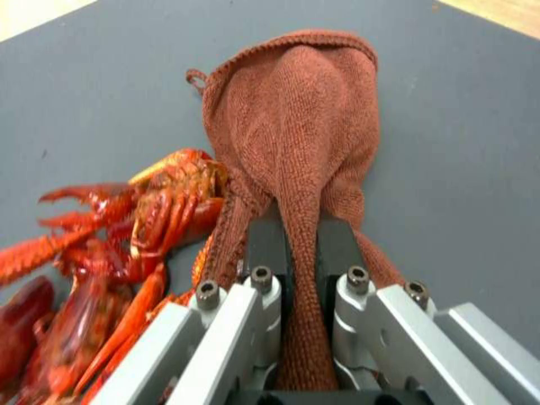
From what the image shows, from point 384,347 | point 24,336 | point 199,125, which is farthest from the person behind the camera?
point 199,125

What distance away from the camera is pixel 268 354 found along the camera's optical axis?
0.286 feet

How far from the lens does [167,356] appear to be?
6.6cm

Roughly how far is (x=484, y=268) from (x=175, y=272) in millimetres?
154

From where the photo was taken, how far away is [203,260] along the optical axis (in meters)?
0.140

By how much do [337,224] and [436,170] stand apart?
0.086m

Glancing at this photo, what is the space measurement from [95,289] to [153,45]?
0.201 m

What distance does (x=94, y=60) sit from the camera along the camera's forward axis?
10.57 inches

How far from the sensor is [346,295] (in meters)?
0.084

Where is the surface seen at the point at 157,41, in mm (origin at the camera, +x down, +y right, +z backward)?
(-122, -112, -270)

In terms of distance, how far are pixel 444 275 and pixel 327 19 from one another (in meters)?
0.204

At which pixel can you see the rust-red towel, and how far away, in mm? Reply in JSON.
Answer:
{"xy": [298, 129], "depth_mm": 129}

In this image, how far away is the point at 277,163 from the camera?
5.10 inches

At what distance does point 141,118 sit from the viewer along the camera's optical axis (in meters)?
0.209

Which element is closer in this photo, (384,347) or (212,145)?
(384,347)

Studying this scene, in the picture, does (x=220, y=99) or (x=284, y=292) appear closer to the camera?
(x=284, y=292)

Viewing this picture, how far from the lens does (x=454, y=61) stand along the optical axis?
209mm

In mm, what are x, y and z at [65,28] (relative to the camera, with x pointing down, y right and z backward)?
(-154, -239, -318)
